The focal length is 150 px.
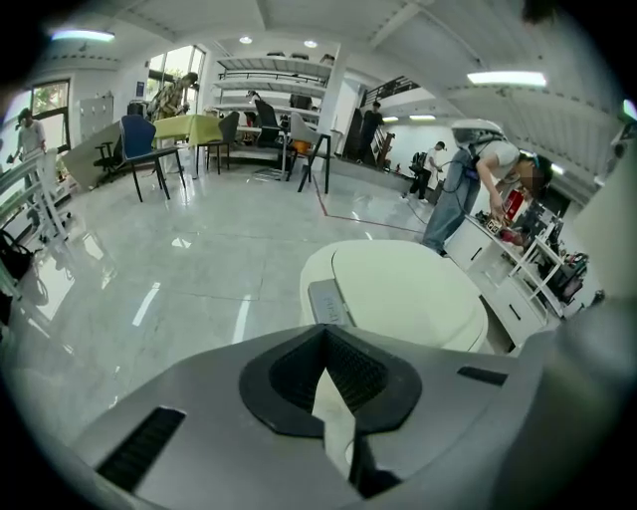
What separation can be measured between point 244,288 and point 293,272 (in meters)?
0.23

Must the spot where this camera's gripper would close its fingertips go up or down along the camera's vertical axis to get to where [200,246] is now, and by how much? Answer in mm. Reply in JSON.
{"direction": "up", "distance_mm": 93}

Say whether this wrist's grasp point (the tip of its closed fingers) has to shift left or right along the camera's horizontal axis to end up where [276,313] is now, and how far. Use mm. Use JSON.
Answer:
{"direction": "left", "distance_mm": 176}

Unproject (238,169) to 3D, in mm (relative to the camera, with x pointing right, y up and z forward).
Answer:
(-1263, 1273, 1932)

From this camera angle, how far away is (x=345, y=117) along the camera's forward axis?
11.698ft

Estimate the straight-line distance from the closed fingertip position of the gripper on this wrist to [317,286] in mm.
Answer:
55

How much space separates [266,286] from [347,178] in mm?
2986

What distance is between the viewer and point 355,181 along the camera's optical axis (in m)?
2.85

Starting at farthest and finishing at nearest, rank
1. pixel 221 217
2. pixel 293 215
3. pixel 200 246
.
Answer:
pixel 293 215 > pixel 221 217 > pixel 200 246

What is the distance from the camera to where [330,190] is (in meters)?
1.88

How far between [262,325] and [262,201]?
3.455 ft

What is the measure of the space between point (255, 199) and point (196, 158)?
4.192 feet

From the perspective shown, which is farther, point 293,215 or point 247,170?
point 247,170

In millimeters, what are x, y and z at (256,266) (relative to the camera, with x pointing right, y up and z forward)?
(-306, -58, 666)

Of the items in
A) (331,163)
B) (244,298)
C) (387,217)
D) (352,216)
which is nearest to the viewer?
(244,298)

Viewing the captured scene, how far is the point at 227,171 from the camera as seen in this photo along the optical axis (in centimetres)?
178.6

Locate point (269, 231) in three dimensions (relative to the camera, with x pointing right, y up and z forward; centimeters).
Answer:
(-32.6, 13.9, 89.5)

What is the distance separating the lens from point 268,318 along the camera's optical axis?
49.8 centimetres

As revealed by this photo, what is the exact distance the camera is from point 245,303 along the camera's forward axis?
1.698 feet

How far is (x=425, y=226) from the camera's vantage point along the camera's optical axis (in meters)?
1.74

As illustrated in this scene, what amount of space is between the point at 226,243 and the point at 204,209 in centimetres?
50.2

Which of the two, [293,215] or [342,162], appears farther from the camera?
[342,162]

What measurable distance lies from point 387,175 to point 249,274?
3747 mm

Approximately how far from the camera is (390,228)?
53.75 inches

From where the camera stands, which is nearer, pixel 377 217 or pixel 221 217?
pixel 221 217

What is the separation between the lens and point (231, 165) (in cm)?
210.1

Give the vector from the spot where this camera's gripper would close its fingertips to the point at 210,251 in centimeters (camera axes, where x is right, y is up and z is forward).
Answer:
(-57.3, 6.6, 55.2)
